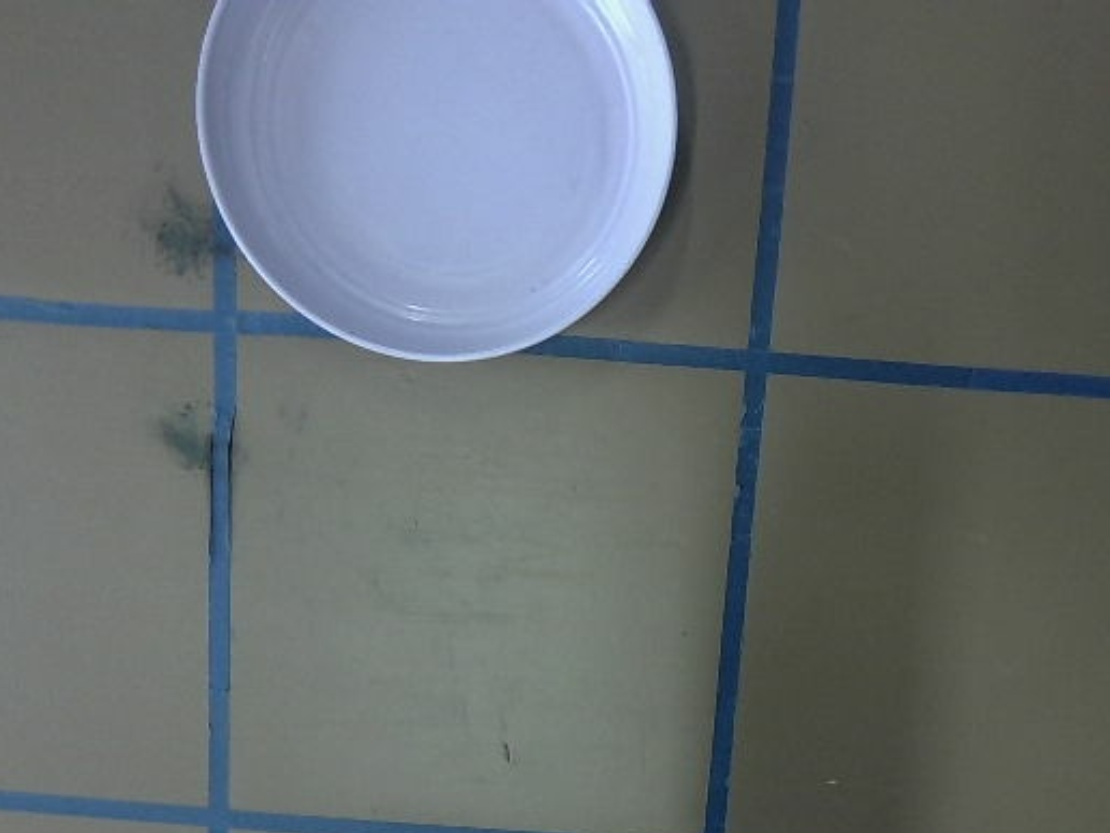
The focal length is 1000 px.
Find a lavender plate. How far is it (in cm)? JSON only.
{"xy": [435, 175], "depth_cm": 43.5}
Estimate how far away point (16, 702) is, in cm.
47.2
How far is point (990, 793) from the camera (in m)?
0.48
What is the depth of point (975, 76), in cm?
43.2
